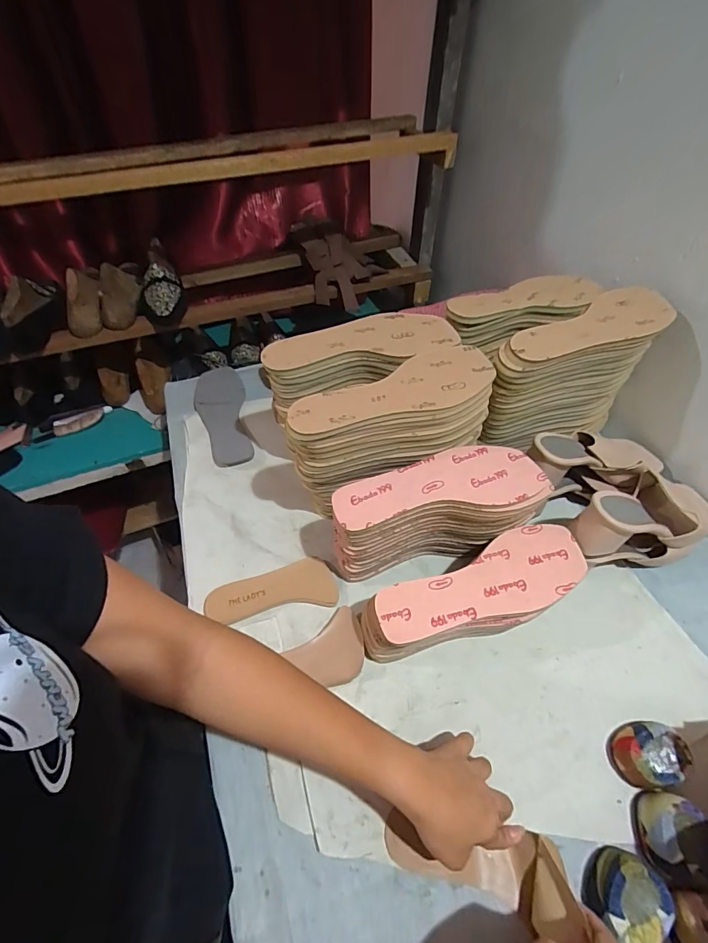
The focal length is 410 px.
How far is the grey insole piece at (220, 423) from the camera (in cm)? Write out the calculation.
Endpoints: (215, 369), (230, 467)
True size ~ 17.1 cm
Size in the image = sqrt((230 - 215)**2 + (467 - 369)**2) = 99 px
Distance = focal length * true size / size in the image = 410 * 17.1 / 99 = 70.8 cm
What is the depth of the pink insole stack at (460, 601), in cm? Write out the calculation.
Endpoints: (364, 652), (582, 551)
True size ~ 27.1 cm
Size in the image = sqrt((582 - 364)**2 + (652 - 551)**2) = 240 px
Distance = focal length * true size / size in the image = 410 * 27.1 / 240 = 46.3 cm
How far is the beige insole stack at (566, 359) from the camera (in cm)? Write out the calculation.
Endpoints: (629, 287), (520, 450)
True size ~ 26.3 cm
Size in the image = sqrt((629 - 520)**2 + (450 - 287)**2) = 196 px
Distance = focal length * true size / size in the image = 410 * 26.3 / 196 = 55.0 cm
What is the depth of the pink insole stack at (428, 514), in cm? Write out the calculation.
Endpoints: (333, 546), (544, 473)
True size ~ 27.1 cm
Size in the image = sqrt((544 - 333)**2 + (546 - 473)**2) = 223 px
Distance = focal length * true size / size in the image = 410 * 27.1 / 223 = 49.8 cm
